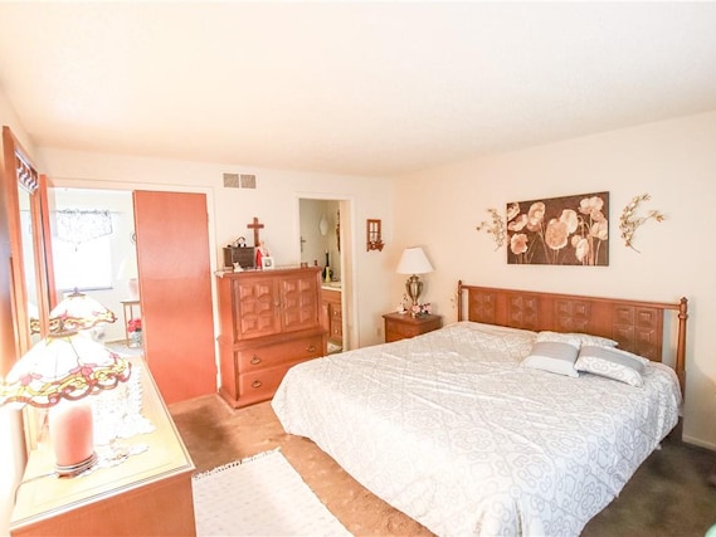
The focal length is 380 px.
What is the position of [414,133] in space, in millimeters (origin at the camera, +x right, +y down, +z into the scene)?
(435, -1033, 2944)

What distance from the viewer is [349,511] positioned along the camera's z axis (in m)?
2.20

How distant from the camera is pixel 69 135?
278 cm

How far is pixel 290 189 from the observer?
4323mm

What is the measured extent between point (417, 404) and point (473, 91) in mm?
1798

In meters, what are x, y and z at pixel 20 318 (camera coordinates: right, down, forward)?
(-1.37, 0.21, 1.58)

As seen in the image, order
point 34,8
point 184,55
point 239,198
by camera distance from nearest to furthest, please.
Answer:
point 34,8 → point 184,55 → point 239,198

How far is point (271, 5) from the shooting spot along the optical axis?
132cm

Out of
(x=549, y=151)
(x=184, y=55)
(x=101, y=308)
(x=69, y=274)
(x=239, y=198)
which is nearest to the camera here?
(x=184, y=55)

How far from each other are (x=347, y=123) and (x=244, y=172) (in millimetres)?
1786

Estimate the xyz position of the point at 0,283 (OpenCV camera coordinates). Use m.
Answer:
(-1.46, 0.06, 1.59)

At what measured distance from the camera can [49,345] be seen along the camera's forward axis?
128cm

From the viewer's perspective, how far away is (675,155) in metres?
2.74

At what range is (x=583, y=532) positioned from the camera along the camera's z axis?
1987 millimetres

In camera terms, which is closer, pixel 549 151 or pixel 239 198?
pixel 549 151

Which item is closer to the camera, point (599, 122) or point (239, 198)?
point (599, 122)

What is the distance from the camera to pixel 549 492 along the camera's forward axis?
5.18 ft

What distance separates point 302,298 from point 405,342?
3.85ft

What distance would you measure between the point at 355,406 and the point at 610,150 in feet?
9.17

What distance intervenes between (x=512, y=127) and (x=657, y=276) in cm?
156

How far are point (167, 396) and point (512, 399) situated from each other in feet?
10.6

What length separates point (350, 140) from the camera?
307 cm
